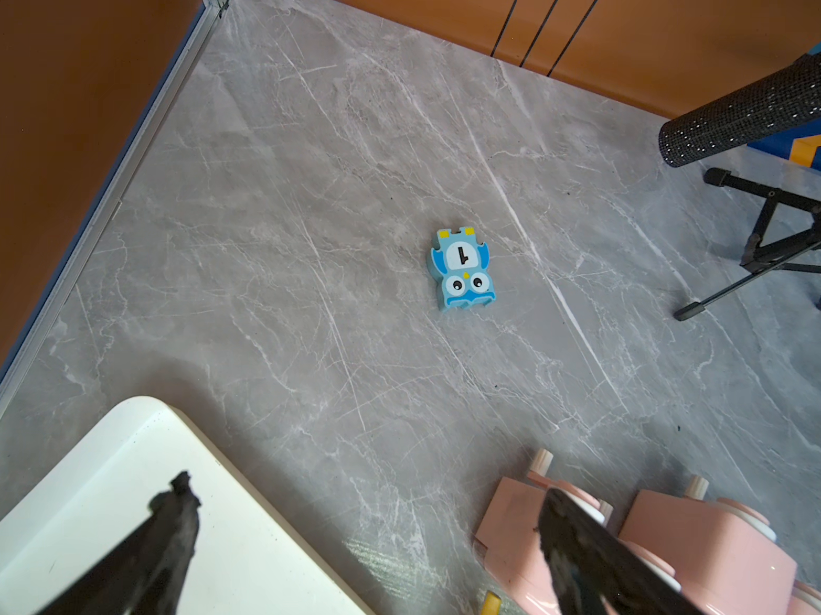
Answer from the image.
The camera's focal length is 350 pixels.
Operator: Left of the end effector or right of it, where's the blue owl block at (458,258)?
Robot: Right.
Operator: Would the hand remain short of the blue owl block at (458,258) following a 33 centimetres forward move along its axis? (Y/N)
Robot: N.
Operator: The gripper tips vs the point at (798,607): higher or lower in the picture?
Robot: Higher.
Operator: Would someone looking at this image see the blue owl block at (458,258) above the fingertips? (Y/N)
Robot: Y.
